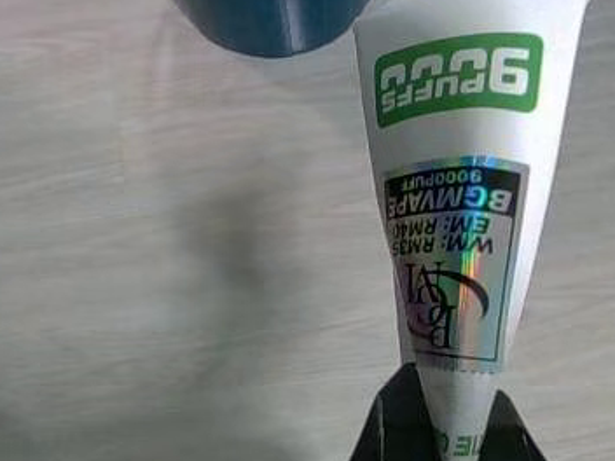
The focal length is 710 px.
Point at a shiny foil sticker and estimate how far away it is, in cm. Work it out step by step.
Position in the image: (451, 210)
Endpoints: (431, 363), (458, 157)
Apparent size = sqrt((458 - 431)^2 + (363 - 157)^2) = 208 px
True size ≈ 2.2 cm
Depth = focal length * true size / apparent size = 710 * 2.2 / 208 = 7.5 cm
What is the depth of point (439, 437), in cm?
7.6
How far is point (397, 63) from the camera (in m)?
0.08
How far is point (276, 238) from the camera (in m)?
0.72
